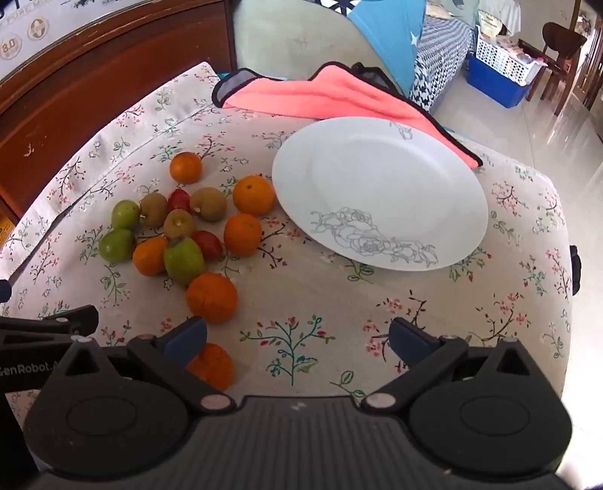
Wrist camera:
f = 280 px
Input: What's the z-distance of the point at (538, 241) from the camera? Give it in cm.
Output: 21.9 cm
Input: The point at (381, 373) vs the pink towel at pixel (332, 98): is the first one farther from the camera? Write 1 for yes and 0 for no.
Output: 0
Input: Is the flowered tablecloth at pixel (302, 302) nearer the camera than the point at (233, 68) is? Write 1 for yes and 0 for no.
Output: 1
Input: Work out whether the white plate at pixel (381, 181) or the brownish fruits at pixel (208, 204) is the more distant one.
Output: the white plate
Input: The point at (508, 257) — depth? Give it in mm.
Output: 209 mm
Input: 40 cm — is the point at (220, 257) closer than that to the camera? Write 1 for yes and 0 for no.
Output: 1
